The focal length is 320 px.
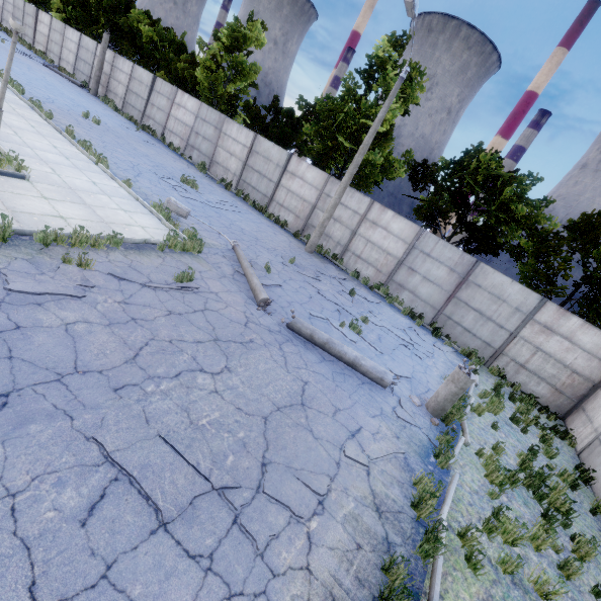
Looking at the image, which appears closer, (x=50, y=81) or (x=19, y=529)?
(x=19, y=529)

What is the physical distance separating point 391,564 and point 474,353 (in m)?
11.9

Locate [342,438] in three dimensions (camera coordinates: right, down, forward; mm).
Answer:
(771, 2522, 5917)

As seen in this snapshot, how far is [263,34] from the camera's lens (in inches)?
910

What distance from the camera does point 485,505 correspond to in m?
6.23

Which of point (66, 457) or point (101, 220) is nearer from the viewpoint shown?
point (66, 457)

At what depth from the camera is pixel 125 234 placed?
28.5ft

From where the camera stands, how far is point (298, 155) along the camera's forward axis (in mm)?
25604

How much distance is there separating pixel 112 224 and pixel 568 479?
45.6ft

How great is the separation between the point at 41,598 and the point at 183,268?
670cm

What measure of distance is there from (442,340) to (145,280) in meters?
12.7

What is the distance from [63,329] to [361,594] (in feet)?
17.8

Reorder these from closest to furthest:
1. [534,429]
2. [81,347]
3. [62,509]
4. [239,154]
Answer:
1. [62,509]
2. [81,347]
3. [534,429]
4. [239,154]

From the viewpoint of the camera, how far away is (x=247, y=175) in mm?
20378

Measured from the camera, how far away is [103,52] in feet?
84.4

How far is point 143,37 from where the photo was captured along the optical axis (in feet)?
101

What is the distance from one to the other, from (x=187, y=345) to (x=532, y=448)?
969cm

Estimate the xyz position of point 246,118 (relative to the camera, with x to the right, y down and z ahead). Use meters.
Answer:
(-4.15, -13.97, 24.90)

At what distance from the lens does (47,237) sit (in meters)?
6.45

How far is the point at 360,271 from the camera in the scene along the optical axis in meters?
16.5

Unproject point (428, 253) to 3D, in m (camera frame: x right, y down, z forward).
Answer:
(6.15, -2.26, 15.44)

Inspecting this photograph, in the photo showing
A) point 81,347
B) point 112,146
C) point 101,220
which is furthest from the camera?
point 112,146

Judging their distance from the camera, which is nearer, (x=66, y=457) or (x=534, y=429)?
(x=66, y=457)
